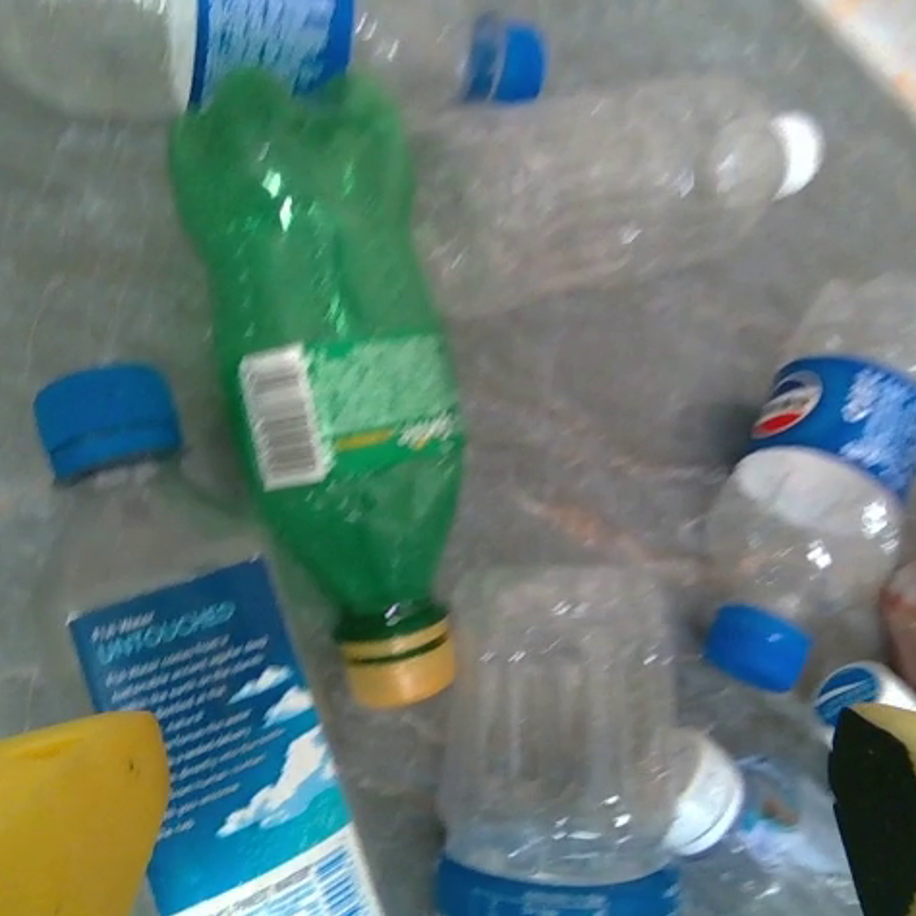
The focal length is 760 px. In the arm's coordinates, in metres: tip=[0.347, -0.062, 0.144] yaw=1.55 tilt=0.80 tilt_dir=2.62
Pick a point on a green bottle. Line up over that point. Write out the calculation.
Green bottle: pixel (329, 370)
Where the gripper would land: (330, 704)
Gap right in the image ≈ -0.005 m
Gap up in the image ≈ 0.074 m
Image right, in the arm's axes = (cos(yaw), sin(yaw)) = (cos(1.55), sin(1.55)) = (0.021, 1.000)
Image up, in the arm's axes = (-sin(yaw), cos(yaw)) = (-1.000, 0.021)
Move = gap right * image right + gap up * image up = -0.005 * (0.021, 1.000) + 0.074 * (-1.000, 0.021) = (-0.074, -0.003) m
New position = tip + move = (0.347, -0.062) + (-0.074, -0.003) = (0.273, -0.065) m
Length of the move = sqrt((-0.074)^2 + (-0.003)^2) = 0.074 m
Lined up before the move (within 0.02 m)? 0.074 >= 0.02, so no
